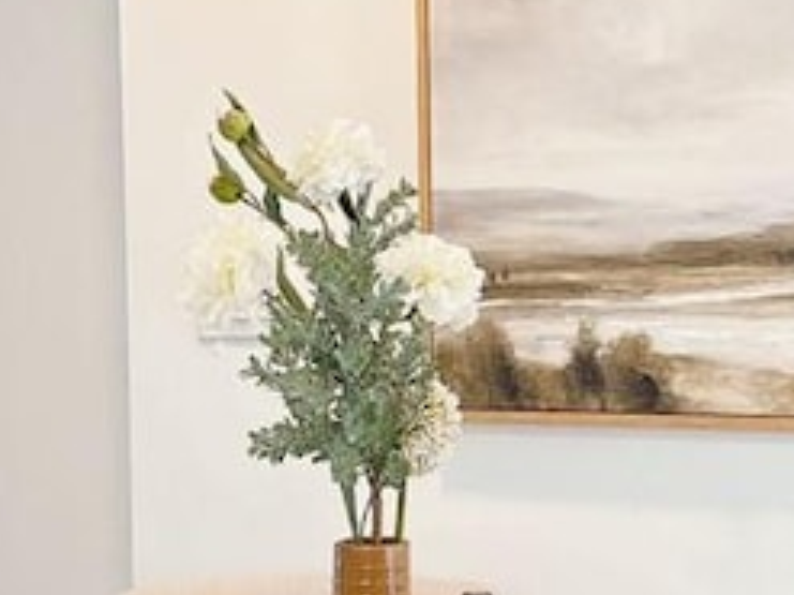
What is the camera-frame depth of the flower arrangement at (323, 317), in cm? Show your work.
Edges: (351, 140), (351, 540)
Real size across the line of sight ≈ 33.7 cm
Size in pixels = 540 − 140 = 400 px
Focal length ≈ 1920 px
Distance = focal length × real size ÷ size in pixels = 1920 × 33.7 ÷ 400 = 161.8 cm
